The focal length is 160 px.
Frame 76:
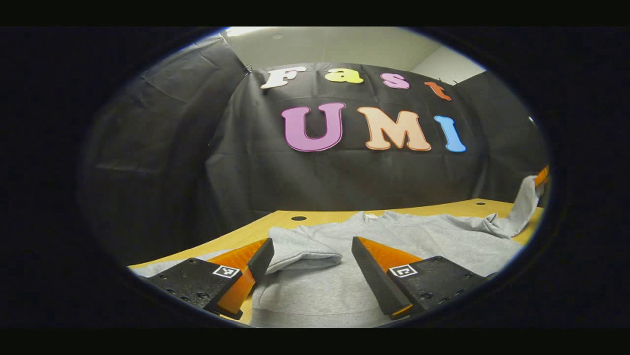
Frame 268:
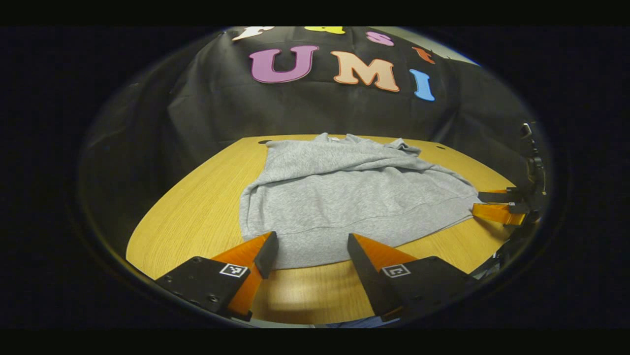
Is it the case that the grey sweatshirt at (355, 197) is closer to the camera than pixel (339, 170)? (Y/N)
Y

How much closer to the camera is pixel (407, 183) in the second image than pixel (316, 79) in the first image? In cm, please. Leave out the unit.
43

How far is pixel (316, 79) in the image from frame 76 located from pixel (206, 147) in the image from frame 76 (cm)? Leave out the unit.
68

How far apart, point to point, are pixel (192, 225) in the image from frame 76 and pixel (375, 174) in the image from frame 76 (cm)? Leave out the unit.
84

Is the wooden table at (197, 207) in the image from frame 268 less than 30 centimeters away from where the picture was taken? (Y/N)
Y

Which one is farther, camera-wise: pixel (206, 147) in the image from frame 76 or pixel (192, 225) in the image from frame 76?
pixel (206, 147) in the image from frame 76

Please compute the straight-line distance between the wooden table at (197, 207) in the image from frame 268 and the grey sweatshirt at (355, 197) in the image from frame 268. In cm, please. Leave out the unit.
24

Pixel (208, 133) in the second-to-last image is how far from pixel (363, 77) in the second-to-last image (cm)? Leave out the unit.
87

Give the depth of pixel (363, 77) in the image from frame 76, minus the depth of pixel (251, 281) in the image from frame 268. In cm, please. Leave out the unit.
59

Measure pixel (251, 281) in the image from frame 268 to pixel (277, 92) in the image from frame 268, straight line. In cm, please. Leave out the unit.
68

